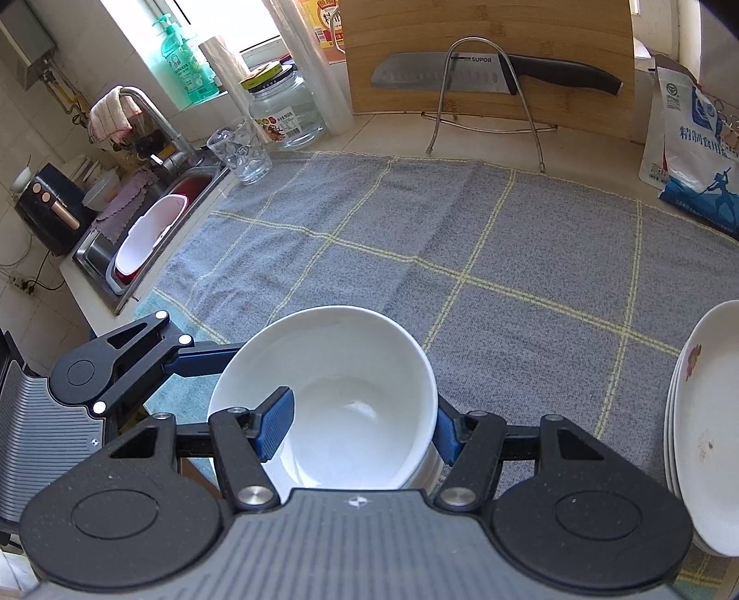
[request] How far off is the point at (595, 462) from whoever took this picture? Use a full sentence.
[reply] Looking through the camera, the point at (595, 462) is about 5.9 cm away.
[request] So which is further, the point at (170, 292) or the point at (177, 122)? Use a full sentence.
[reply] In terms of distance to the camera, between the point at (170, 292) and the point at (177, 122) the larger belongs to the point at (177, 122).
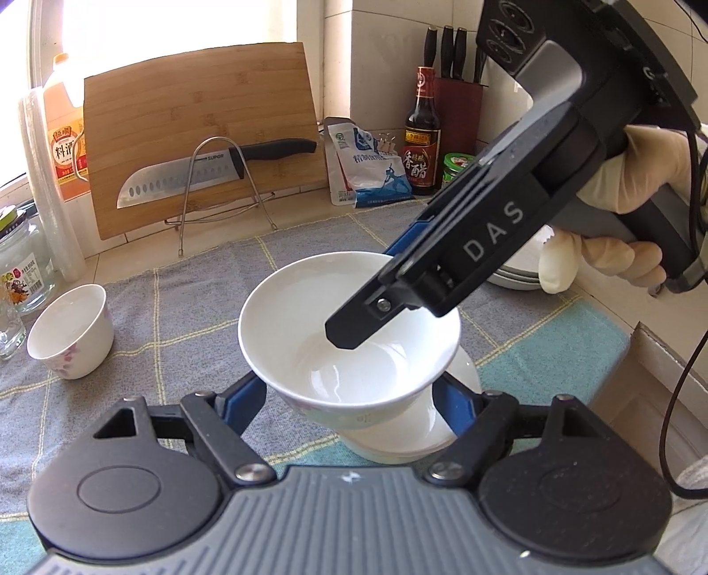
[request] How far off is the point at (325, 259) from whoever took this picture? Use a full sentence.
[reply] Looking through the camera, the point at (325, 259) is about 19.9 cm away.
[request] So which is further, the point at (564, 353) or the point at (192, 166)? Use a full sentence.
[reply] In terms of distance to the camera, between the point at (564, 353) and the point at (192, 166) the larger belongs to the point at (192, 166).
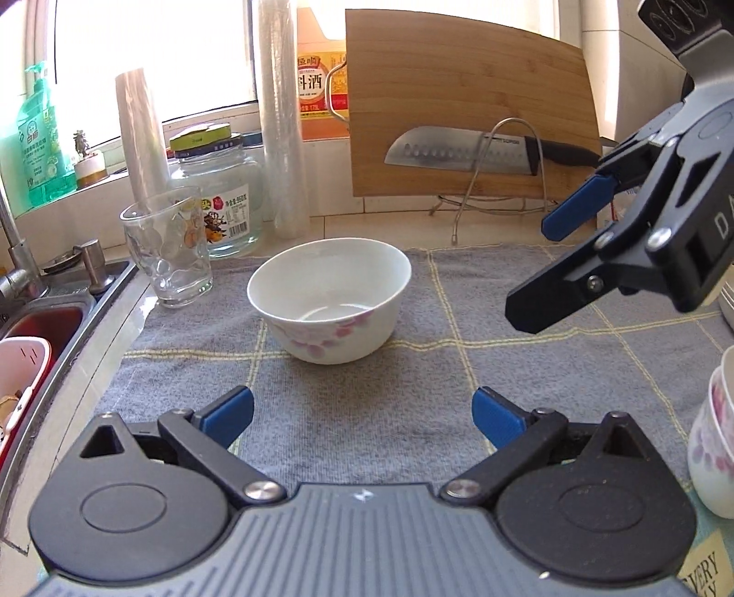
[request] How far off is the point at (375, 152) from whoever took this picture? Use a full sentence.
[reply] Looking through the camera, the point at (375, 152) is about 34.3 cm away.
[request] So which is further, the point at (379, 324) or the point at (232, 109)? Use a full sentence.
[reply] In terms of distance to the camera, between the point at (379, 324) and the point at (232, 109) the larger belongs to the point at (232, 109).
